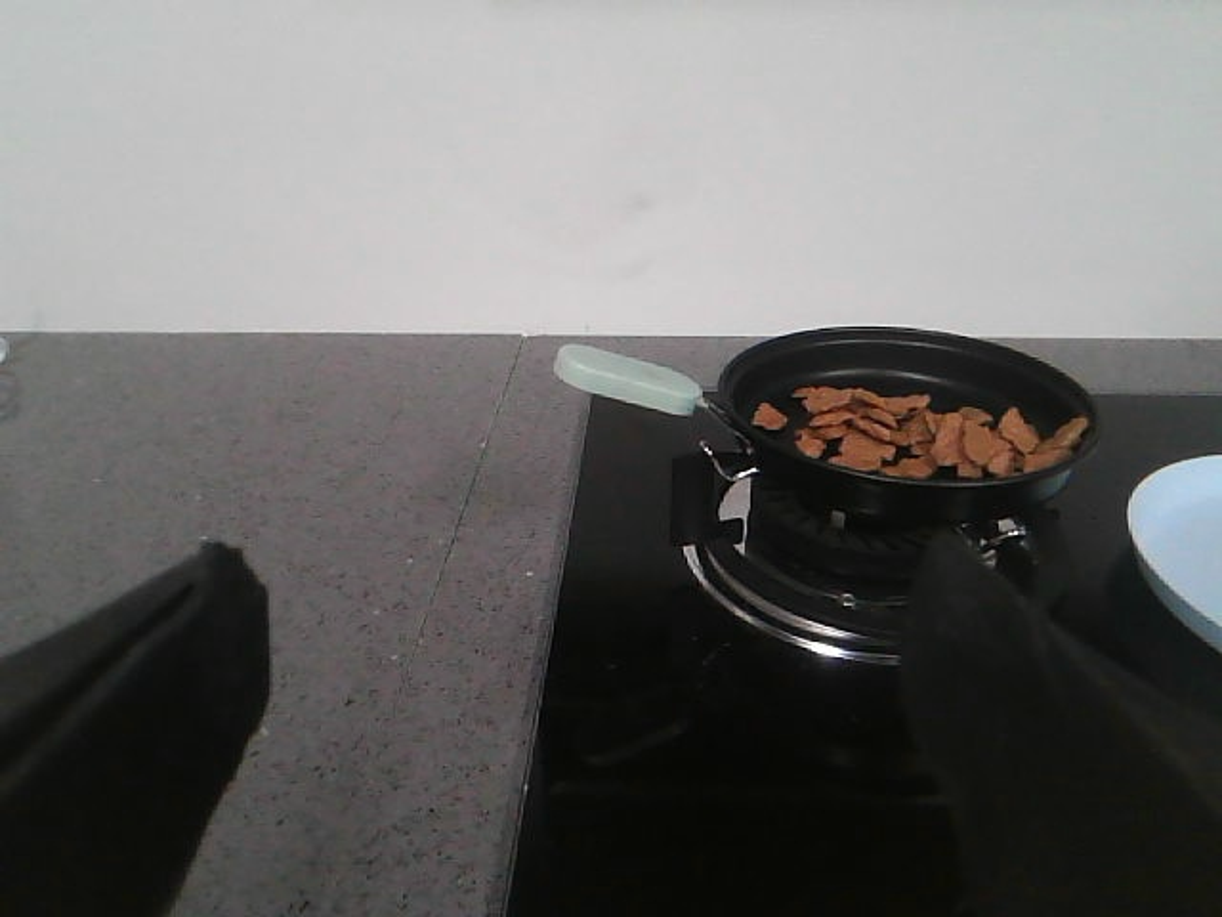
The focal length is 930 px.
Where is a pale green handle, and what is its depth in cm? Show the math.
Position in the image: (596, 371)
Opposite edges: (557, 360), (699, 398)
Span in pixels = sqrt((699 - 557)**2 + (398 - 360)**2) = 147 px
Actual span ~ 6.3 cm
Distance = focal length * actual span / span in pixels = 930 * 6.3 / 147 = 39.9 cm
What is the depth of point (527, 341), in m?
0.72
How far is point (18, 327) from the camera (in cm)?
74.2
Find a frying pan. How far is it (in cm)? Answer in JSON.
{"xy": [957, 371], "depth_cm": 48.7}
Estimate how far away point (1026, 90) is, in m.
0.62
